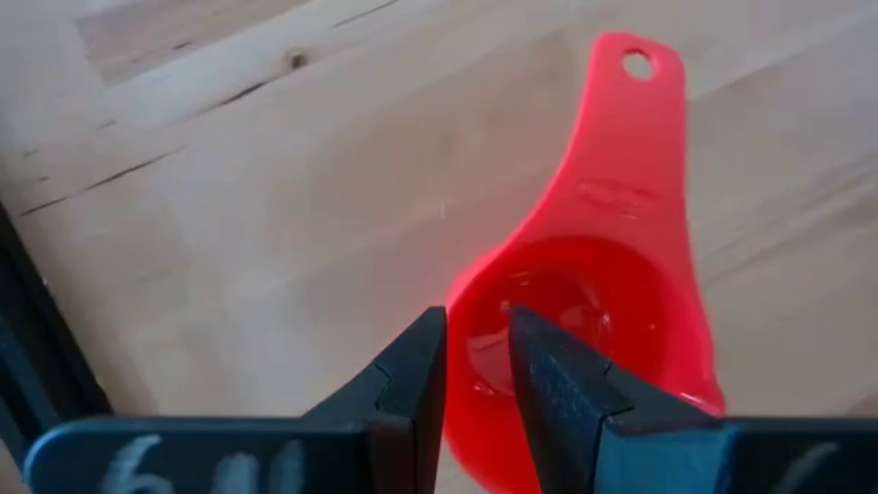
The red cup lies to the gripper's right.
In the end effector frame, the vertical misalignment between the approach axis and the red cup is 0.009 m up.
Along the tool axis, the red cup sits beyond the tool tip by 0.020 m.
